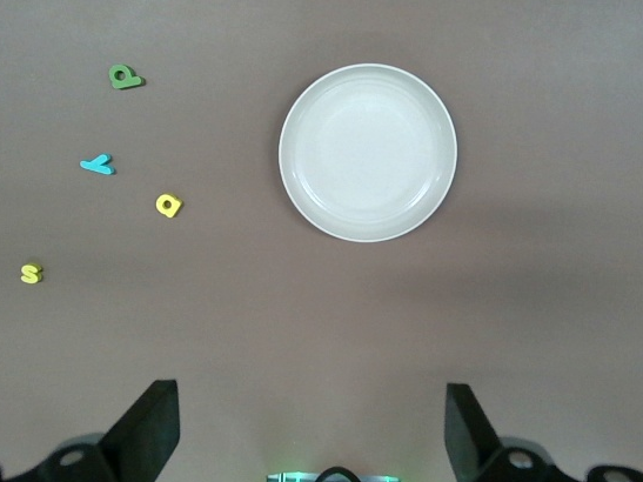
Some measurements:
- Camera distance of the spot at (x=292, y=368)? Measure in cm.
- About 61.5cm from the camera.
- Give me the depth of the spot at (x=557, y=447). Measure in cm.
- I'd estimate 63.8cm.
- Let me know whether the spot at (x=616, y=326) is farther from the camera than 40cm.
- Yep.
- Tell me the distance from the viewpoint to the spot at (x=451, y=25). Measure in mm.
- Estimated at 476mm.
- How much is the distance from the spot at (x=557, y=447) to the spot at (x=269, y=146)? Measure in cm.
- Best guess: 57.9cm.
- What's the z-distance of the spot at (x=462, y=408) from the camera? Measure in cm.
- Around 12.8cm.
